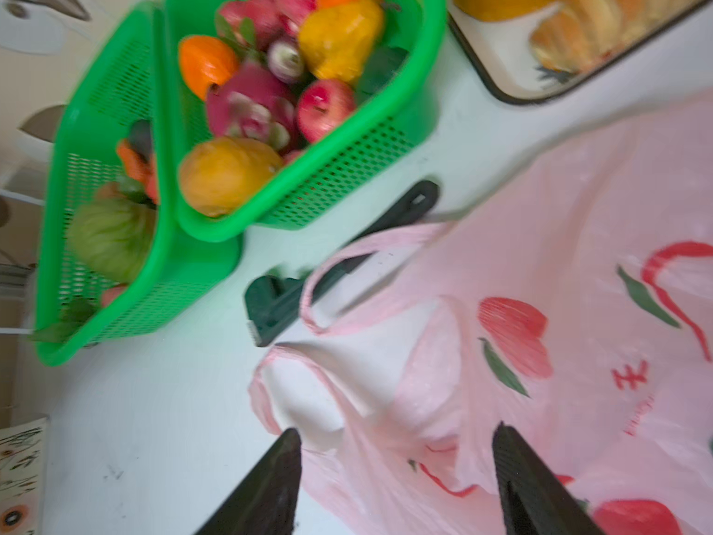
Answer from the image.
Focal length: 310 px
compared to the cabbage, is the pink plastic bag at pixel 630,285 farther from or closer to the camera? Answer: closer
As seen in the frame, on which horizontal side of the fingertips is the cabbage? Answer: left
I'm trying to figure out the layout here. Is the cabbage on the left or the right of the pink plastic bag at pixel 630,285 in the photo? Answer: left
